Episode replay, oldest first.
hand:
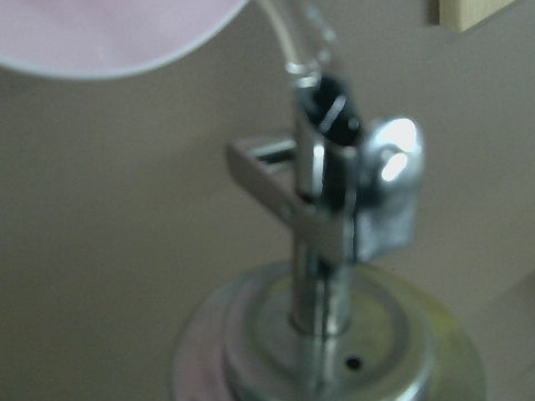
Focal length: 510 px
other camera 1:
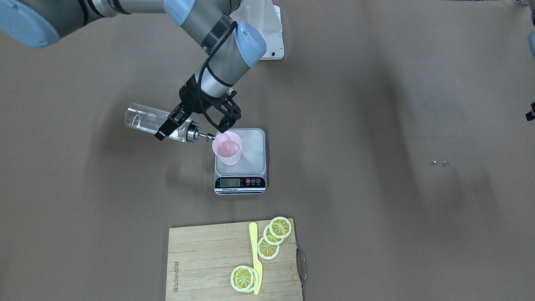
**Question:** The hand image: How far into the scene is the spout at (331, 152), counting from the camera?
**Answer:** 100 millimeters

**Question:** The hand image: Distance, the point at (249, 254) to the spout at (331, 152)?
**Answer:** 241 millimeters

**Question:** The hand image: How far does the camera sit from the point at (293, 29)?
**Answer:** 117 millimeters

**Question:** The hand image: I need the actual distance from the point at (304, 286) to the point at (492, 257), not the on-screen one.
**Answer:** 469 millimeters

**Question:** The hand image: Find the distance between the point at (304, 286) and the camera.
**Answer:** 125 millimeters

